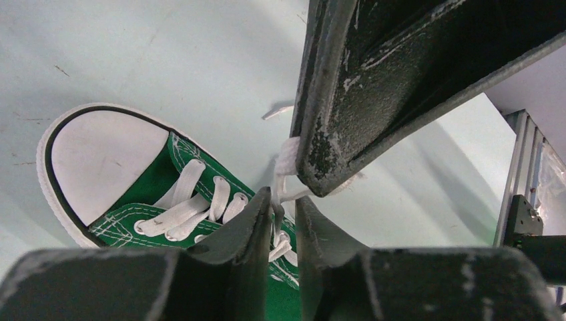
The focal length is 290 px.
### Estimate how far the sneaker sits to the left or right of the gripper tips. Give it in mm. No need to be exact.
It's 81 mm left.

